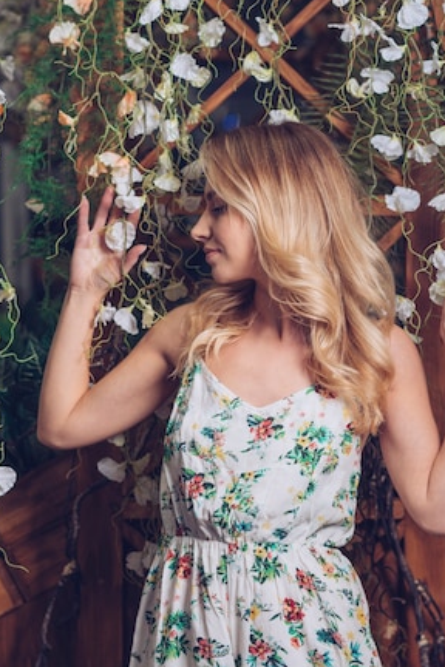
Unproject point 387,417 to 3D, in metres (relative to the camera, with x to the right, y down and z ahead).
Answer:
(0.25, 0.13, 2.00)

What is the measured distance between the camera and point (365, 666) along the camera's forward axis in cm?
194

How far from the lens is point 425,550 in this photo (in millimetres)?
2386

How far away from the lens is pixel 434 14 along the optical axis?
7.45 feet

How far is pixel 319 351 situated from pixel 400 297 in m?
0.39

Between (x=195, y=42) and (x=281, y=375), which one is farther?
(x=195, y=42)

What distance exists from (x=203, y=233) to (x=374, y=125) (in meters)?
0.42

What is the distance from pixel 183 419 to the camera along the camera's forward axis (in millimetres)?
1944

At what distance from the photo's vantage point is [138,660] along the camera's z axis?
6.57 feet

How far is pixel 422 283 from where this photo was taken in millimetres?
2324

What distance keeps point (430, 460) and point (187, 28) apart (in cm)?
81

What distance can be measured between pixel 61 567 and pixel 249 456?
2.43ft

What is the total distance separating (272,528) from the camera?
6.24 feet

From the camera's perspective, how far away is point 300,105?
2.60m

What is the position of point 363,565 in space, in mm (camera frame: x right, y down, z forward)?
(256, 422, 2377)

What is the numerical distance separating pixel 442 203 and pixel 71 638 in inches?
43.0

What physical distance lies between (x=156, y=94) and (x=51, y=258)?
0.39 m

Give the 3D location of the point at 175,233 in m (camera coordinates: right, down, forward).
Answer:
(-0.08, -0.18, 2.34)

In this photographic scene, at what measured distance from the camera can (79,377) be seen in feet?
7.01

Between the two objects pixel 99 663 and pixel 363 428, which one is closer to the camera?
pixel 363 428
